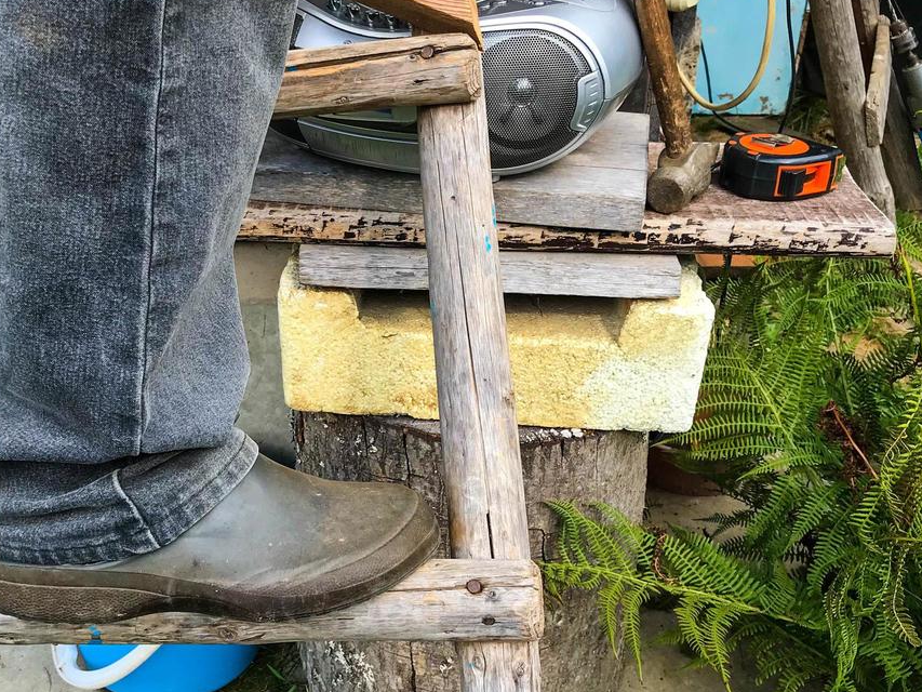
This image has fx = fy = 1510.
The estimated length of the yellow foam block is 0.3 m.
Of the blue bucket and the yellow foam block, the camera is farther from the blue bucket.
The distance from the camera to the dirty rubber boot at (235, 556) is 0.9 m.
